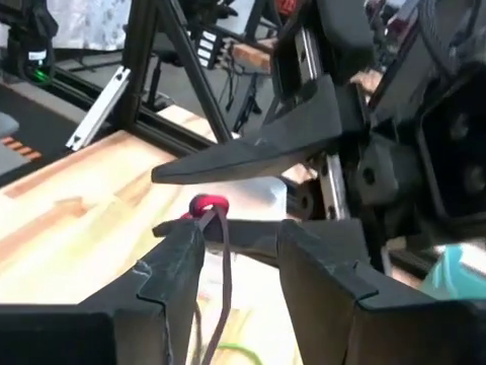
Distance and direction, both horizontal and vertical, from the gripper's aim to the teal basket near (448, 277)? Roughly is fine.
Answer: Right by 264 mm, down by 186 mm.
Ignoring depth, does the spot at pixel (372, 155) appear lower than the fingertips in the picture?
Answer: No.
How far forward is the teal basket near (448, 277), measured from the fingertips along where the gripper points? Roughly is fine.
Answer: 222 mm.
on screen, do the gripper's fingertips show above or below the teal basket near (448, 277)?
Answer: Above.
